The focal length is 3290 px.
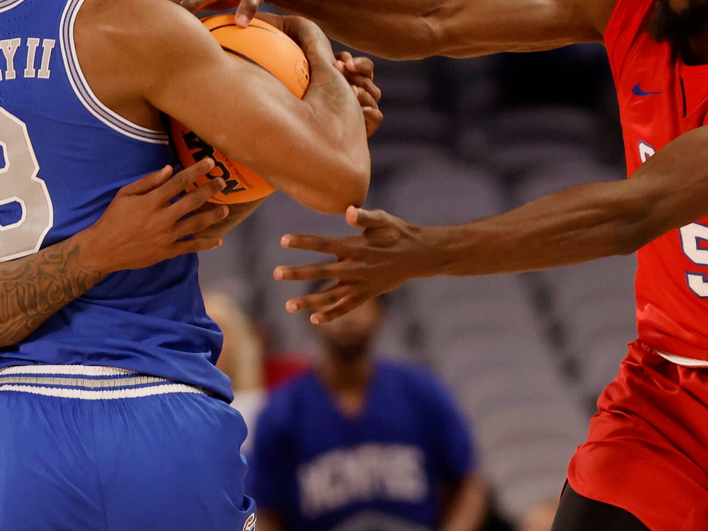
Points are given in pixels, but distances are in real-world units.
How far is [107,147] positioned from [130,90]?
0.52 ft

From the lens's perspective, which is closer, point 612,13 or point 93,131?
point 93,131

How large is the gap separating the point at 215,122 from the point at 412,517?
6991 mm

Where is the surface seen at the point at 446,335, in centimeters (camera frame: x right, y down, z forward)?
(53, 40, 1893)

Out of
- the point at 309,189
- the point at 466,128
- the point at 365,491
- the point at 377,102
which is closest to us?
the point at 309,189

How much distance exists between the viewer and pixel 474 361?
59.8ft

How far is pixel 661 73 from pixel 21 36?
184 cm

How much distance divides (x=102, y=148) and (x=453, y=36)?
209cm

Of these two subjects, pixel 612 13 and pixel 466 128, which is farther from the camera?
pixel 466 128

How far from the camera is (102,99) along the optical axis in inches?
250

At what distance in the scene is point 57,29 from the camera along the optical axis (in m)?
6.40

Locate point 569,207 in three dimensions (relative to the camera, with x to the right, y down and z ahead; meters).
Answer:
(0.44, -0.12, 6.70)

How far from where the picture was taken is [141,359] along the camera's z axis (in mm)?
6415

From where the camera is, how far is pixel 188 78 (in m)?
6.25

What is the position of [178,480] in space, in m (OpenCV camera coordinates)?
(-0.33, 0.41, 6.28)

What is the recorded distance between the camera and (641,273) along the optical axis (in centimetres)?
791

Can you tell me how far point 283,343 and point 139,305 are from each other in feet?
40.1

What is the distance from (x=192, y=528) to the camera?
627 cm

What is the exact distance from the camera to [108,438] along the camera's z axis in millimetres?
6268

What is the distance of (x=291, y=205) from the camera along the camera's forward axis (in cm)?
2006

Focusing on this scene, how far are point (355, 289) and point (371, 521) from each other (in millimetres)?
6648

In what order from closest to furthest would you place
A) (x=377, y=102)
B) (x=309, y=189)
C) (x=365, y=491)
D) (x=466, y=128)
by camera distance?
(x=309, y=189) → (x=377, y=102) → (x=365, y=491) → (x=466, y=128)

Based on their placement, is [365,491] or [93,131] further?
[365,491]
